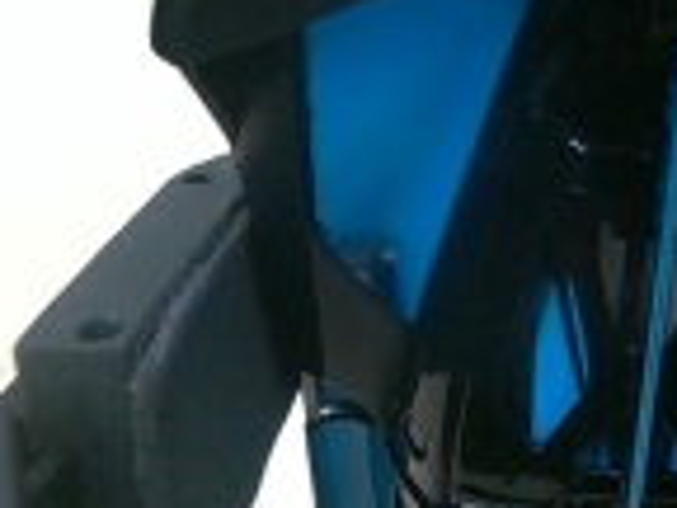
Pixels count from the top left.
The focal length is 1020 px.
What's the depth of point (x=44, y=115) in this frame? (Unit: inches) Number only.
9.8
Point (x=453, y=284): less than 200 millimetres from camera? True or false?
True.
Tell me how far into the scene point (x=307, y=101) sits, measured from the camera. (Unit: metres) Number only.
0.078
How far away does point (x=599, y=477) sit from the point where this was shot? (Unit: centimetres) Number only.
8.3
